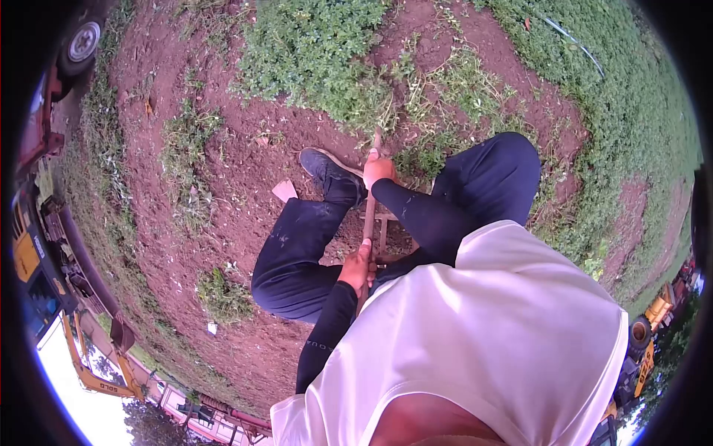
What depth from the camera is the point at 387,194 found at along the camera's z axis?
0.47 meters

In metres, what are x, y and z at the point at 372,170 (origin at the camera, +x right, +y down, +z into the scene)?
(0.023, -0.114, 0.513)

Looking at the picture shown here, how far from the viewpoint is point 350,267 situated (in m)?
0.48

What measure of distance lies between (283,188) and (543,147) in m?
1.03

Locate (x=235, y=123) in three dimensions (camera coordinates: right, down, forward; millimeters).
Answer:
(-465, -357, 690)

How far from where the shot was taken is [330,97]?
0.57 meters

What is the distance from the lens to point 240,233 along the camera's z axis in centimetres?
94.5

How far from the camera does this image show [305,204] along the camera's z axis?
644mm

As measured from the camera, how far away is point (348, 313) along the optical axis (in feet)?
1.36

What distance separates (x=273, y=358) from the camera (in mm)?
1690

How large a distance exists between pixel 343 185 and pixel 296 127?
26.5cm

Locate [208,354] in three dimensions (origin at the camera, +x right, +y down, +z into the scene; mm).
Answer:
(-2075, 1798, 2155)

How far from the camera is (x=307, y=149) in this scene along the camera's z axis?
690mm

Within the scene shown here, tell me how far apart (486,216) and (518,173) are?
0.10 metres

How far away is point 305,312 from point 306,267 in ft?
0.39

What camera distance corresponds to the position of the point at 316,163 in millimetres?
679

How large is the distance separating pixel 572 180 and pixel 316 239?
114.4 cm

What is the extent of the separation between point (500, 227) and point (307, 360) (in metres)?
0.41
